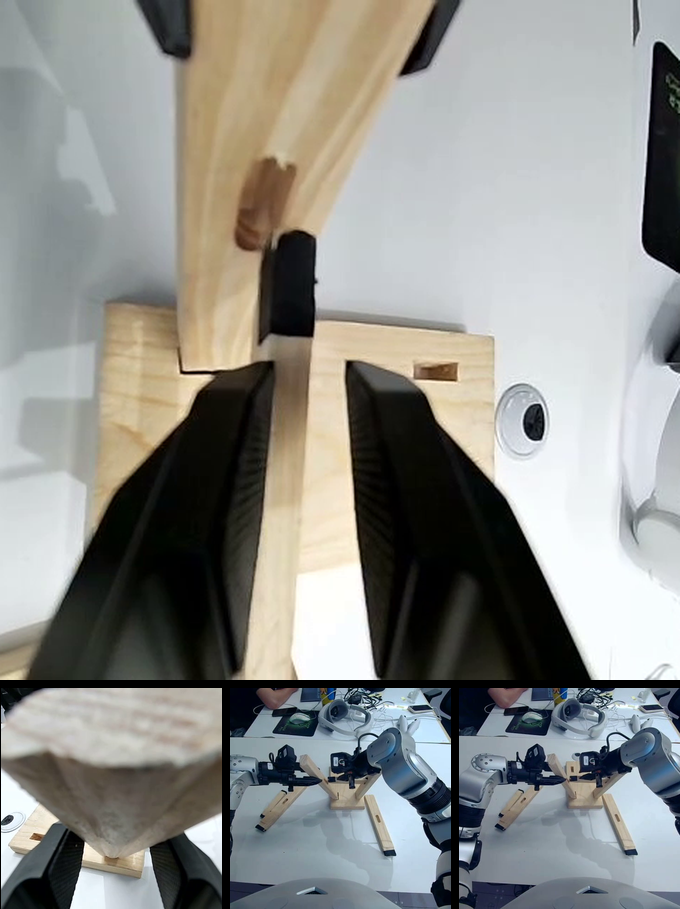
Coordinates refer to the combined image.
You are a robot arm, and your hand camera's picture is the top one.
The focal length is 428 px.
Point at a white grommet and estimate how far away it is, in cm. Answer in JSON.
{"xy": [519, 421], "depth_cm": 32.9}
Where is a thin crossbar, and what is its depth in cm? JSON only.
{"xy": [286, 426], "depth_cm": 10.8}
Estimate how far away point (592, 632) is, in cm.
36.5
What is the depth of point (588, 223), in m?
0.382
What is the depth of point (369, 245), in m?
0.279
